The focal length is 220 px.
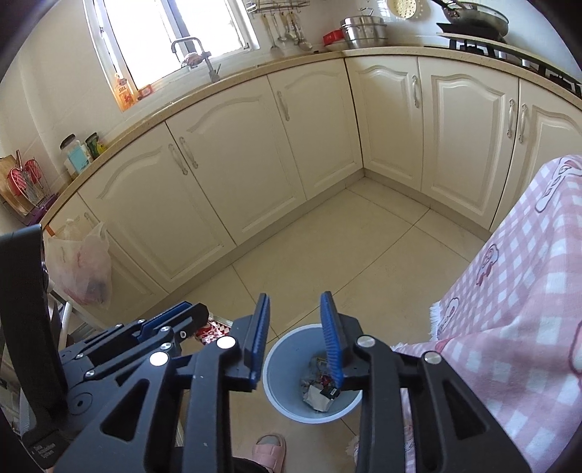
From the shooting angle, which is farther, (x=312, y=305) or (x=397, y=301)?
(x=312, y=305)

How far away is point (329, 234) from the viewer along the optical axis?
1.054 metres

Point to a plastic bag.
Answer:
[83,266]

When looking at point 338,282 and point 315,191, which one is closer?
point 338,282

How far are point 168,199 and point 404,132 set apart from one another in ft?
3.391

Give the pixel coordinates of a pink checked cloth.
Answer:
(516, 309)

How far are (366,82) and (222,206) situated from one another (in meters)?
0.872

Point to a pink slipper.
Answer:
(268,449)

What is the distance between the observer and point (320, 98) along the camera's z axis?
33.61 inches

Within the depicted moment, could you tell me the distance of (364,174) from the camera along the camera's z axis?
1.279 metres

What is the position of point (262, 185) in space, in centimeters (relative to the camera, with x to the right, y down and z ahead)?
(-13.3, -25.4, 95.5)

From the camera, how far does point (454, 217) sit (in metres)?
0.858

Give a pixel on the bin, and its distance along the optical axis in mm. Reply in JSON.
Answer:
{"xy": [280, 363], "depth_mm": 517}

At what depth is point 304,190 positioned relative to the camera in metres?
1.097

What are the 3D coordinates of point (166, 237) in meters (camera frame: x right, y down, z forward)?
(-0.525, -0.024, 0.821)

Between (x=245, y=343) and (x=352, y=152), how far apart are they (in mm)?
1237

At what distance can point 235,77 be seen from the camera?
2.066ft

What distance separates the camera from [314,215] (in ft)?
3.848

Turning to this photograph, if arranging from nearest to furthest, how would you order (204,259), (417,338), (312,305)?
(417,338), (312,305), (204,259)

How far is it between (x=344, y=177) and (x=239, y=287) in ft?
2.646

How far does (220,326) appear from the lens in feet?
0.522
